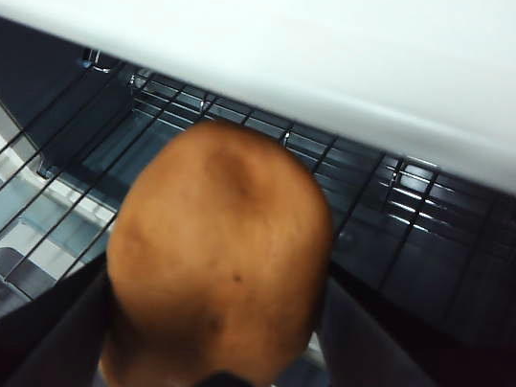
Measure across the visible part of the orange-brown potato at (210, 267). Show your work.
Real size ≈ 5.3 cm
Opposite edges: (107, 261), (323, 275)
Size in pixels = √((323 - 107)² + (275 - 261)²) = 216 px
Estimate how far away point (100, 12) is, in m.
0.09
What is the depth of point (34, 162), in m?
0.29
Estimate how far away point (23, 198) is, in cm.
28.8
